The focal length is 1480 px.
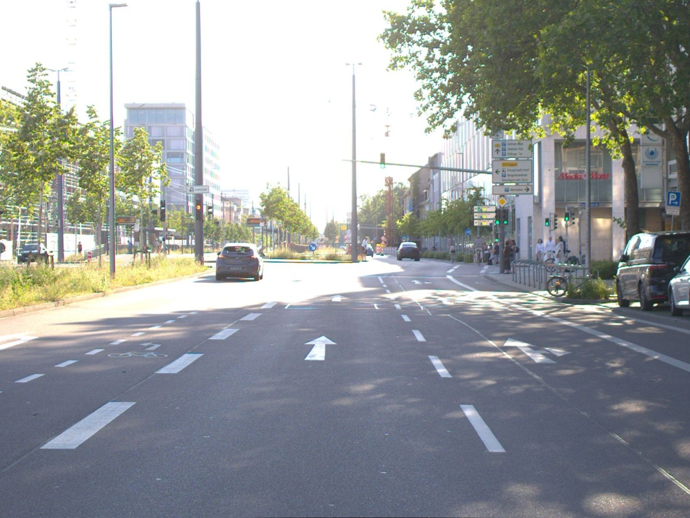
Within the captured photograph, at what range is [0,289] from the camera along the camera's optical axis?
104ft

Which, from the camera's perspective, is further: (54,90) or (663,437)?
(54,90)

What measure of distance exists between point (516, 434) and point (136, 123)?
3933 centimetres

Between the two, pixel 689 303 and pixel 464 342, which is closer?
pixel 464 342

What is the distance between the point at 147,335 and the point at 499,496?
47.8 ft

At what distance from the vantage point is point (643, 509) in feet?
27.7

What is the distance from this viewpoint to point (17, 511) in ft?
26.9

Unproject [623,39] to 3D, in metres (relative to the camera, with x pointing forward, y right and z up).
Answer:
(29.94, 5.66, 4.42)

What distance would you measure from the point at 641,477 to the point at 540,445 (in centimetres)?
149

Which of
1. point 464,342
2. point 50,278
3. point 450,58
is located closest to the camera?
point 464,342

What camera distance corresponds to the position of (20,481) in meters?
9.18

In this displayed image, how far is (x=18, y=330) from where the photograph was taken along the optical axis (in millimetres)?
23377

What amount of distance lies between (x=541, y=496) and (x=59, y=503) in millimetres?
2842

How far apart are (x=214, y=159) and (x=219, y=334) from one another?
52671mm

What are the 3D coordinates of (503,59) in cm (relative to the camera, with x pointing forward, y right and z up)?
(4006, 431, 537)

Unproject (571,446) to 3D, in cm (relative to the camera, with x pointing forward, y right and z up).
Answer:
(1102, 169, -138)

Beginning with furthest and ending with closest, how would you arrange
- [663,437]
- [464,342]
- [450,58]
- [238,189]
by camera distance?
[238,189], [450,58], [464,342], [663,437]

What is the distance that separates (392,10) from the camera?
52.3m

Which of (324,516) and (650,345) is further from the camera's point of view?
(650,345)

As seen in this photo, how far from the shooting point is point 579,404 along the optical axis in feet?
45.6

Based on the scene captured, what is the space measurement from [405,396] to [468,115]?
1548 inches

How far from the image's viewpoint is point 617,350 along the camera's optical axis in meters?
21.1

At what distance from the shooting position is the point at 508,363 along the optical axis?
60.7ft
